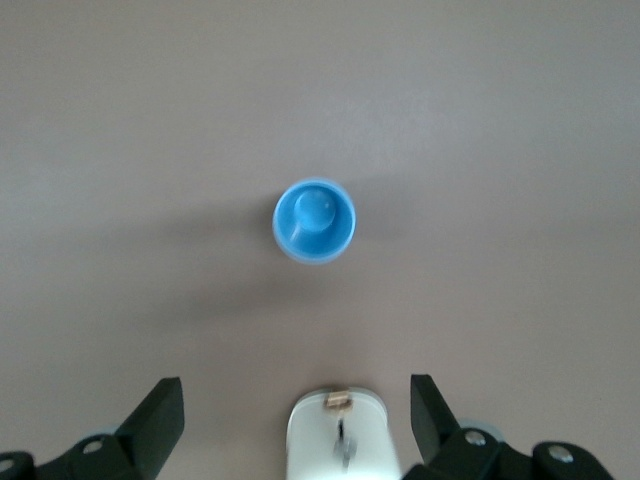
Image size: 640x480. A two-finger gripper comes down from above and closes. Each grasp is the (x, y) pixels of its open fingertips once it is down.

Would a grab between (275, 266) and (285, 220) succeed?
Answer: No

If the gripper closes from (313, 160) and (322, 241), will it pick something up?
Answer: No

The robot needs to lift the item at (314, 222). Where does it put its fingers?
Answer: [[278, 193], [357, 210]]

